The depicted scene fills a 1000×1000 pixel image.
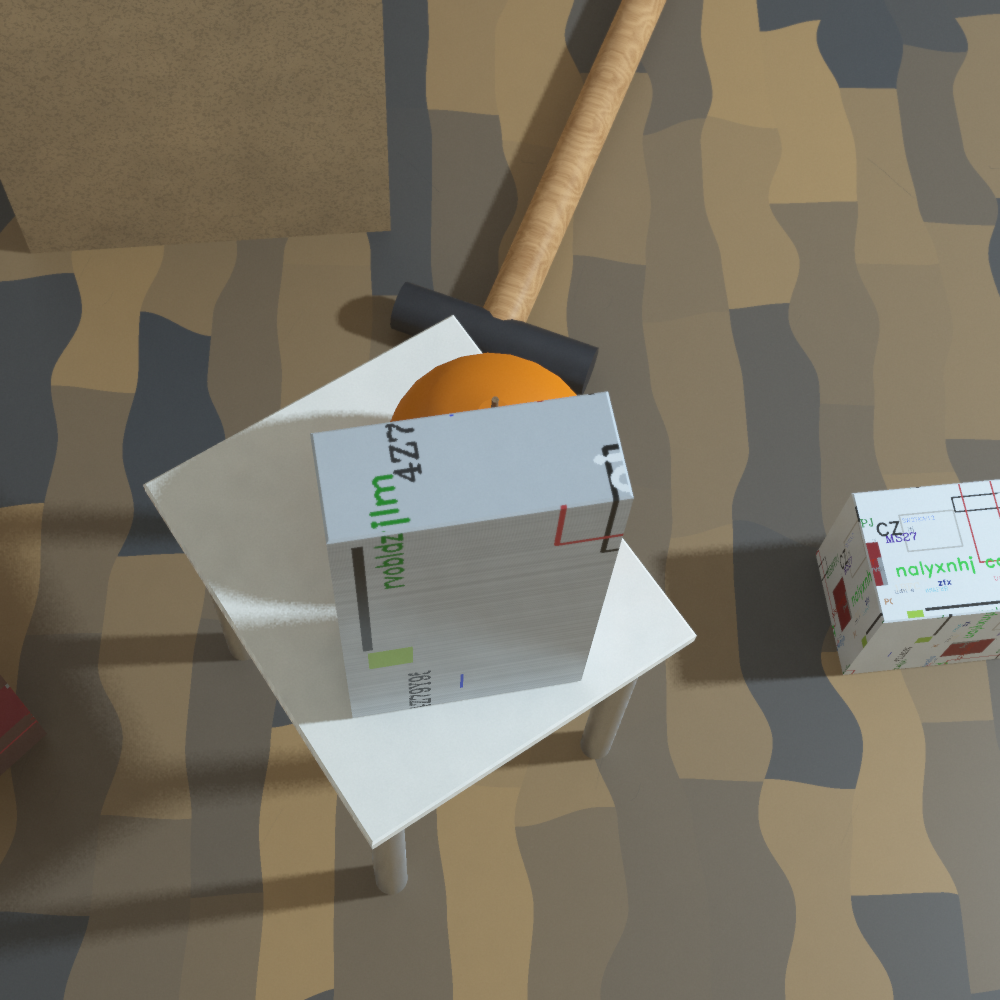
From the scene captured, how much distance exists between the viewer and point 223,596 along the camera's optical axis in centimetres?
58.7

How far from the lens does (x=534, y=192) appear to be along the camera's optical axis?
0.884 meters

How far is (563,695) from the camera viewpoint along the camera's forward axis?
576 millimetres

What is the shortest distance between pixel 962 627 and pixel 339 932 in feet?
1.059

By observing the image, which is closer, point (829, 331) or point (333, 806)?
point (333, 806)

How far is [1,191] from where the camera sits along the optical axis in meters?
0.869

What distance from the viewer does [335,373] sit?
32.60 inches

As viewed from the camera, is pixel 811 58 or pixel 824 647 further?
pixel 811 58

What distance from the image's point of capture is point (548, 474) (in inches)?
17.00

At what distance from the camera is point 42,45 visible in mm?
707

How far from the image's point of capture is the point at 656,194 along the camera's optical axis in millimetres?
887

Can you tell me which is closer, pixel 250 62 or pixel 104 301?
pixel 250 62

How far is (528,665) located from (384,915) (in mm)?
217

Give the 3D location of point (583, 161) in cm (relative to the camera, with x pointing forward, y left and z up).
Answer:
(86.6, -4.7, 19.1)

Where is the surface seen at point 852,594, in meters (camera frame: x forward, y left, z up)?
(0.740, -0.170, -0.046)

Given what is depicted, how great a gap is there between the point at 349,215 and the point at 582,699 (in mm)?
379

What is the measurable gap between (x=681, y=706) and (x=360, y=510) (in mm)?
370
